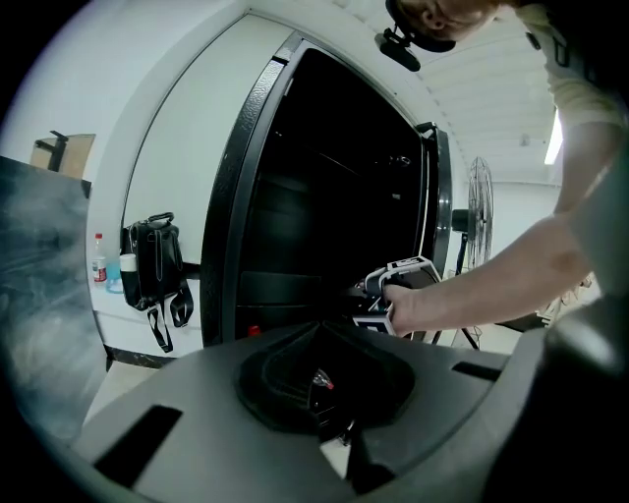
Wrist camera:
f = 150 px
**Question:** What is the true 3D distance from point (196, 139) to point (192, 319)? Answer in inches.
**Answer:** 33.4

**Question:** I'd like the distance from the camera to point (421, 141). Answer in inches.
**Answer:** 10.8

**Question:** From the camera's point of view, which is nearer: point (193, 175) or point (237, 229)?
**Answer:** point (237, 229)

